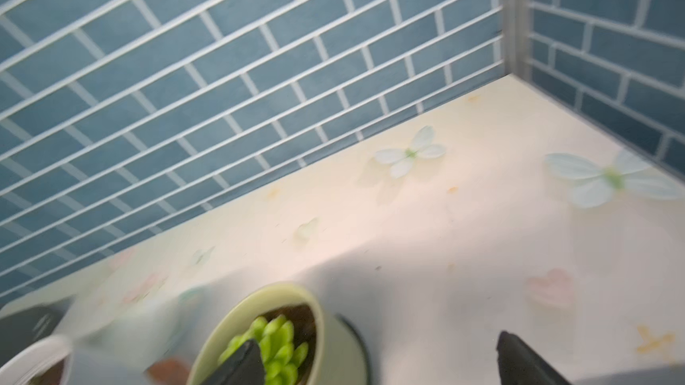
The lateral offset of the succulent from the gripper fingertips is 7.1cm to the left.
To be level with the succulent, the gripper must still advance 6.3cm.
